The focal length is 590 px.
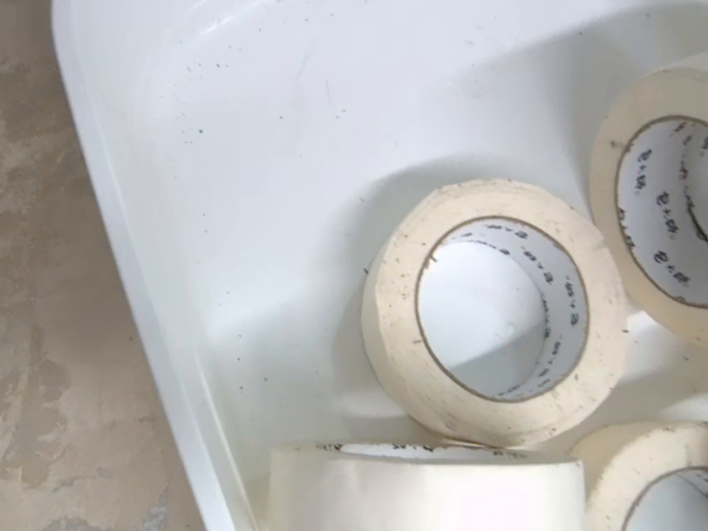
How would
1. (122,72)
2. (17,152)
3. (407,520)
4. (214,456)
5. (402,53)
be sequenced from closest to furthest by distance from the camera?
(407,520), (214,456), (122,72), (17,152), (402,53)

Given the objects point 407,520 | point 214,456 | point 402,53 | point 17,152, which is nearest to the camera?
point 407,520

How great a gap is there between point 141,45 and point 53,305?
0.128m

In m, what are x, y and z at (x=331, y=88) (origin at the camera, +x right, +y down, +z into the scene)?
(-0.015, -0.088, 0.322)

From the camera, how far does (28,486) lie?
0.257m

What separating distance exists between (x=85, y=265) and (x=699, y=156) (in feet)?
0.987

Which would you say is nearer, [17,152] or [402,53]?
[17,152]

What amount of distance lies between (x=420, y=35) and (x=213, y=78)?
0.379 feet

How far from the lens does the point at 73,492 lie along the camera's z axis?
0.854 ft

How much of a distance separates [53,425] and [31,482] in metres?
0.027

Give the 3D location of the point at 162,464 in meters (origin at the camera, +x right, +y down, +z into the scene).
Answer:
(-0.094, 0.091, 0.270)

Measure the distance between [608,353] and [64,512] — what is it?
262mm

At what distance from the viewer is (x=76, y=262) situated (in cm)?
28.5

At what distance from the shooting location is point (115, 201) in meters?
0.205

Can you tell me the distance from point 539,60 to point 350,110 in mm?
109

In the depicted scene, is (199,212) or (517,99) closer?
(199,212)

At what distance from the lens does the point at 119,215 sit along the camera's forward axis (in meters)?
0.204

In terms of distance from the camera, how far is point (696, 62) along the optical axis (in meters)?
0.259

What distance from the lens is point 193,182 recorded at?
29.7cm

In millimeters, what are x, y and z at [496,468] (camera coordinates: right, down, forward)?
(42, 58, 182)

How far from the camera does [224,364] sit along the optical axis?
27.9cm

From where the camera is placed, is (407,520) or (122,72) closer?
(407,520)

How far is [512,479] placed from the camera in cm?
18.4
